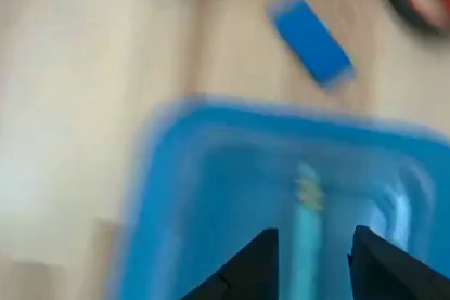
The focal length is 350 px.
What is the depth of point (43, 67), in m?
0.19
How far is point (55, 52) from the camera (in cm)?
19.4
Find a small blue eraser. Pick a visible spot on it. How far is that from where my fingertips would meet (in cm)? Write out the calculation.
Where the fingertips would meet: at (312, 243), depth: about 10.9 cm
Small blue eraser: at (307, 37), depth: about 18.5 cm
Forward = object depth - fingertip depth = 18.5 - 10.9 = 7.6 cm
Right of the fingertips: about 0.5 cm
Down from the fingertips: about -9.6 cm
Straight-line distance = sqrt(forward^2 + right^2 + down^2) = sqrt(7.6^2 + 0.5^2 + (-9.6)^2) = 12.3 cm
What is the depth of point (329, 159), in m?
0.17
